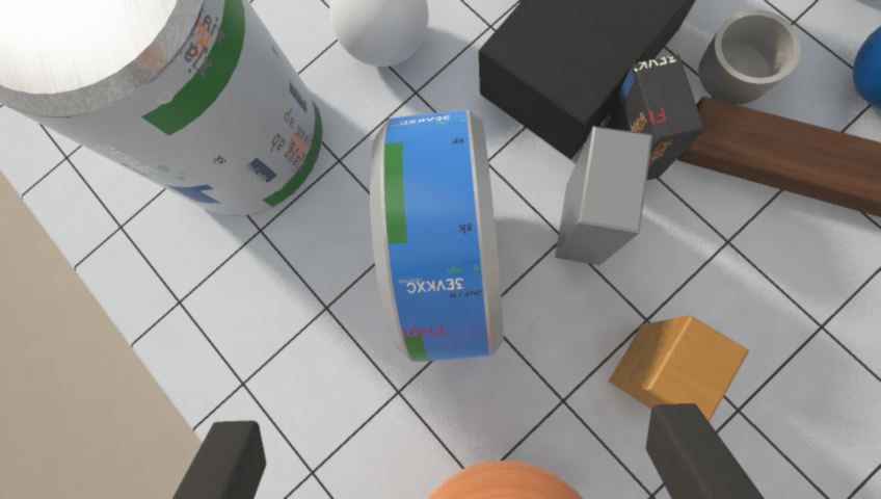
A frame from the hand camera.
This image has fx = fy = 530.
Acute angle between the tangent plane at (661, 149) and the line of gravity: 0 deg
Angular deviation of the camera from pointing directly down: 12 deg
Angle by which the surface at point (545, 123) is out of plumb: 0 deg
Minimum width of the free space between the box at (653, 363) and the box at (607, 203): 3 centimeters
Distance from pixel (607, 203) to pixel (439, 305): 6 centimeters
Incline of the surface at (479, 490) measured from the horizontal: 63 deg
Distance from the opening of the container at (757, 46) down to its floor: 2 centimeters
